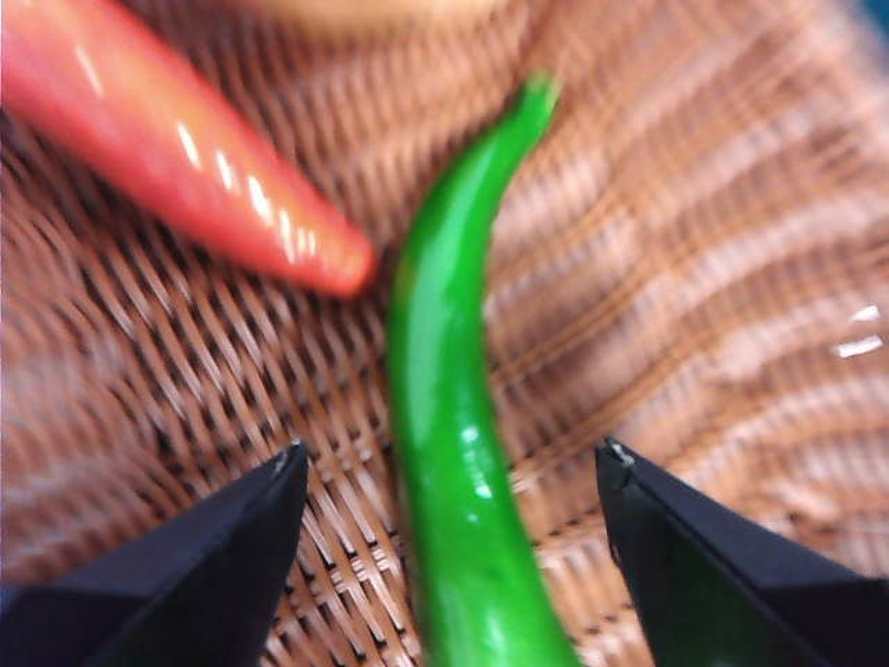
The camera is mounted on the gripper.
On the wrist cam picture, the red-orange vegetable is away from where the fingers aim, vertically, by 6.1 cm up.
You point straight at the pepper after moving 0.1 cm left and 0.4 cm up.
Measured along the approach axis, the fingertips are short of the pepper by 1.2 cm.
